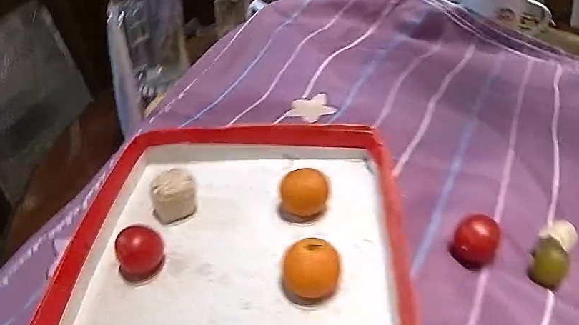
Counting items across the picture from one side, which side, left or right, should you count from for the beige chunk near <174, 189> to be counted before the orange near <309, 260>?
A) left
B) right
A
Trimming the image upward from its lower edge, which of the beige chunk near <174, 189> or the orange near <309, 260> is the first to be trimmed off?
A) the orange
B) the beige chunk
A
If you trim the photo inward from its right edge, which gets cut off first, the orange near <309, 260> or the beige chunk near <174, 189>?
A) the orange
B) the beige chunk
A
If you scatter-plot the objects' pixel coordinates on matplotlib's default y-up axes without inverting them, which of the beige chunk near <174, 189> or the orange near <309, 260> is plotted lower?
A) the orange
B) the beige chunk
B
